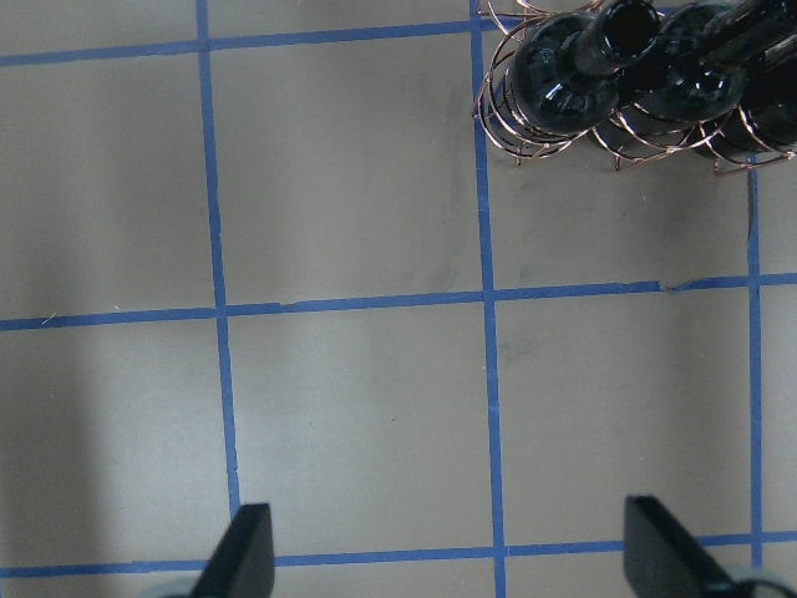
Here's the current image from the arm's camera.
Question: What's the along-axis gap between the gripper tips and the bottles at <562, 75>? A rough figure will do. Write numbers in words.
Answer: Eight inches.

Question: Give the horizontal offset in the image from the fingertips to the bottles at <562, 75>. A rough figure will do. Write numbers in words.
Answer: Three inches to the right.

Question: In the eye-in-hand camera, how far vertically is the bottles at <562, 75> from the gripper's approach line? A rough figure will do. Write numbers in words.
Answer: Seven inches up.

